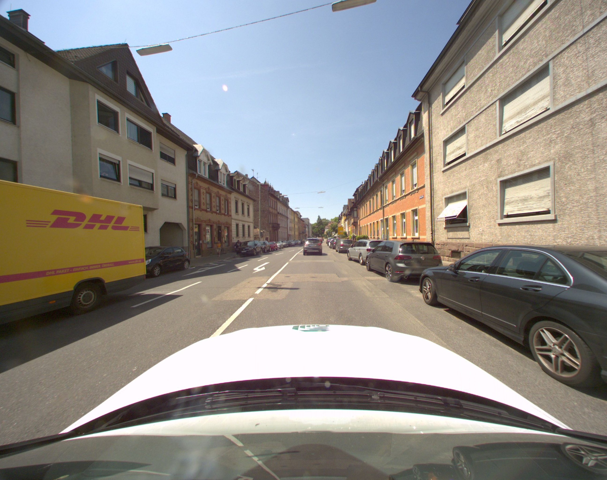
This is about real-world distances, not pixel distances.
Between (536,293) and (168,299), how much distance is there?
7.44 meters

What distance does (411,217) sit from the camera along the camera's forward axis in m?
16.6

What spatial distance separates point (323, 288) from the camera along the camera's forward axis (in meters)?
6.80

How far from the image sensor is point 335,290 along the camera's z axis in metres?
6.62

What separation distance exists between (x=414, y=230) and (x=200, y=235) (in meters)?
19.1

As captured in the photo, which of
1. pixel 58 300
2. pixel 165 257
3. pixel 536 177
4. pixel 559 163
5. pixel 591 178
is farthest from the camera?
pixel 165 257

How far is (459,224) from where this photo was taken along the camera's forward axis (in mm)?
10860

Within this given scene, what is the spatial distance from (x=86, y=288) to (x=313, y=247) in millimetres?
15901

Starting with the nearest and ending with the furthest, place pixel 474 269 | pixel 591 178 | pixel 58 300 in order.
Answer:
1. pixel 474 269
2. pixel 58 300
3. pixel 591 178

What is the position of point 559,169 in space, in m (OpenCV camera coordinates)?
(7.06, -1.91, 6.38)

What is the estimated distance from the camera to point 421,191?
14.9 m

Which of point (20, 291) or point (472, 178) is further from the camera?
point (472, 178)

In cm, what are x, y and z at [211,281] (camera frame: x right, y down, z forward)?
(-373, 162, 876)

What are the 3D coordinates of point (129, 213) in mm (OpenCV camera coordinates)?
(-5045, -708, 6441)

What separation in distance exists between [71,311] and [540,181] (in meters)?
13.0

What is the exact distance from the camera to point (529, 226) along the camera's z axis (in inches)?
290

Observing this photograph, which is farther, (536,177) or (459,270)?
(536,177)

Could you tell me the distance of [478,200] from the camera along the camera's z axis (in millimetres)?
9583

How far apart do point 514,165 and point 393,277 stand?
564cm

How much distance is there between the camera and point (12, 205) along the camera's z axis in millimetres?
3953

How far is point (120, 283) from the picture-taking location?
237 inches

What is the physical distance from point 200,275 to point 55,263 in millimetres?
6122
